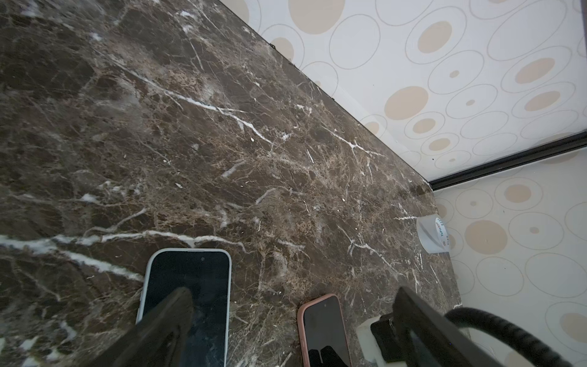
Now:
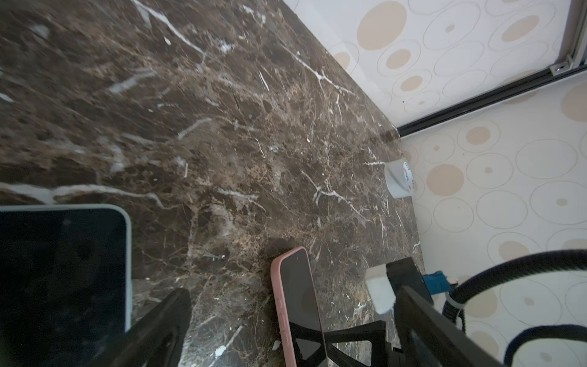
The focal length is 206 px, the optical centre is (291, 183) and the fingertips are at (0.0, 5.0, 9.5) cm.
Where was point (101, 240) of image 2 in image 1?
[216, 272]
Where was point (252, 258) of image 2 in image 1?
[299, 297]
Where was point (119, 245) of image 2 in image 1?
[225, 276]
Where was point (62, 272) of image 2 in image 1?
[201, 291]
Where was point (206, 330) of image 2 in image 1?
[267, 349]
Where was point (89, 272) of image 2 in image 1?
[211, 293]
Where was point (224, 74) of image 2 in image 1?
[284, 155]
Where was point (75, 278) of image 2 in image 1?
[206, 296]
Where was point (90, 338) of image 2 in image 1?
[208, 336]
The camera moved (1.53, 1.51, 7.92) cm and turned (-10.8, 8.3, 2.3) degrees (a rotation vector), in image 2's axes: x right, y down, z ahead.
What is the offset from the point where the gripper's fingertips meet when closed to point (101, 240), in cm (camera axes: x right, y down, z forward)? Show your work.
Match in image 1: (216, 272)
Lens distortion: small
Without the rotation = (216, 272) rotated by (10.8, -8.3, -2.3) degrees = (189, 236)
Shift in x = 189 - 101 = 88 px
Pixels from centre = 189 - 291 = -102 px
Depth = (focal length * move right - pixels from centre * move ahead) / shift = (206 * 1.53 - (-102) * 7.92) / 88 = (315.18 - (-807.84)) / 88 = 1123.02 / 88 = 12.8 cm
Right of the camera ~ -11.9 cm
Down from the camera ~ 3.3 cm
Offset = (right, down, depth) - fingertips = (-11.9, 3.3, 12.8) - (0.0, 5.0, 9.5) = (-11.9, -1.7, 3.3) cm
Would closing now pinch that exact spot? no
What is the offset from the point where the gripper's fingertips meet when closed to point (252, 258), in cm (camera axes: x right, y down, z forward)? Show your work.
Match in image 1: (299, 297)
Lens distortion: small
Without the rotation = (299, 297) rotated by (10.8, -8.3, -2.3) degrees = (273, 251)
Shift in x = 273 - 252 = 21 px
Pixels from centre = 273 - 291 = -18 px
Depth = (focal length * move right - pixels from centre * move ahead) / shift = (206 * 1.53 - (-18) * 7.92) / 21 = (315.18 - (-142.56)) / 21 = 457.74 / 21 = 21.8 cm
Right of the camera ~ -4.1 cm
Down from the camera ~ 7.5 cm
Offset = (right, down, depth) - fingertips = (-4.1, 7.5, 21.8) - (0.0, 5.0, 9.5) = (-4.1, 2.5, 12.3) cm
Would closing now pinch that exact spot? no
